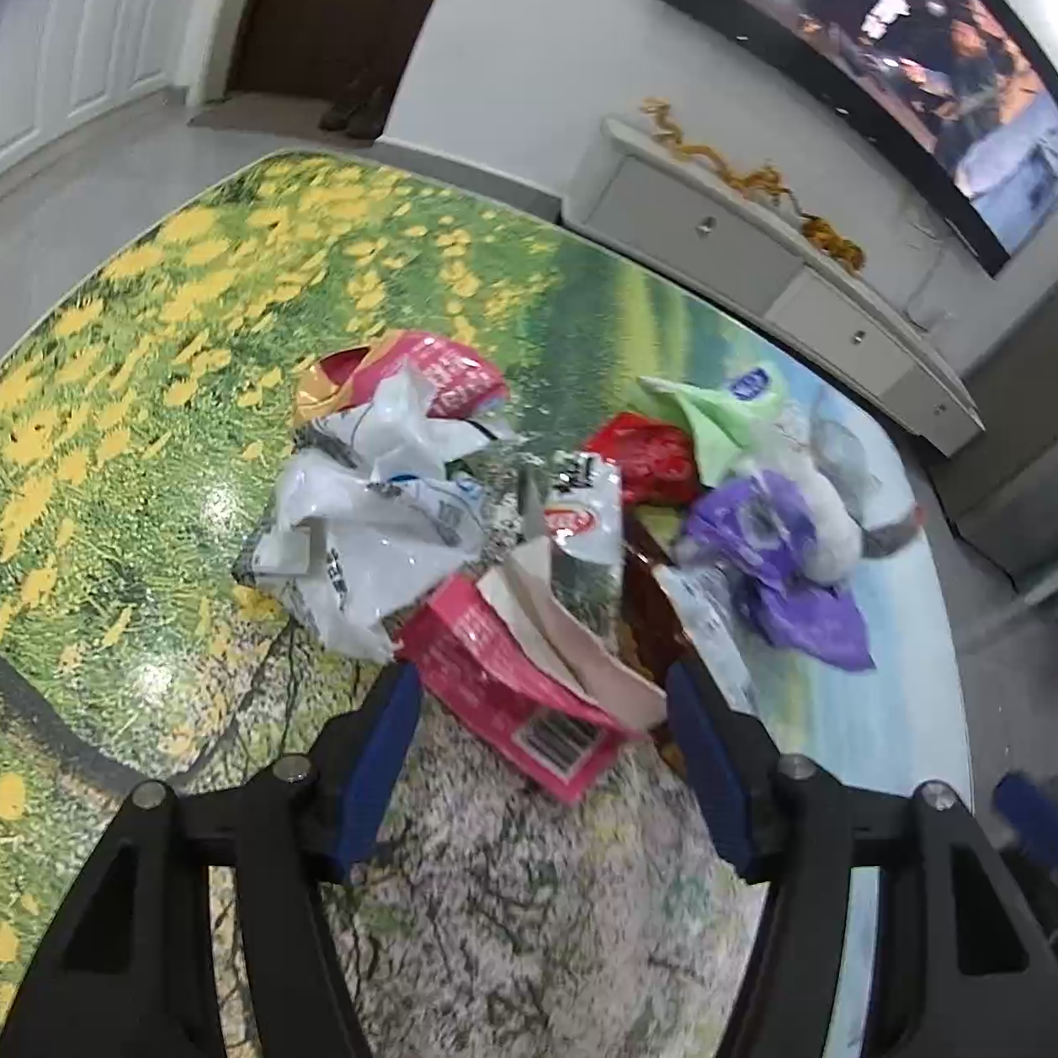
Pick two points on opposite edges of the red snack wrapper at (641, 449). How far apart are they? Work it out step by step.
Real span: about 4.6 cm
Edge pixels: (617, 415), (682, 505)
Span in the image = sqrt((682 - 617)^2 + (505 - 415)^2) = 111 px
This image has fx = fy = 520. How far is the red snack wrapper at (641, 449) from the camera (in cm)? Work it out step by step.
Depth = focal length * real span / span in the image = 520 * 4.6 / 111 = 21.5 cm
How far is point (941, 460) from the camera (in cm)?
173.7
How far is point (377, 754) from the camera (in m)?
0.083
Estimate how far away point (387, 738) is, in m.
0.089
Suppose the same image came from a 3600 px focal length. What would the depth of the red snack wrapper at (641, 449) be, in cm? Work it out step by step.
Depth = focal length * real span / span in the image = 3600 * 4.6 / 111 = 149.2 cm
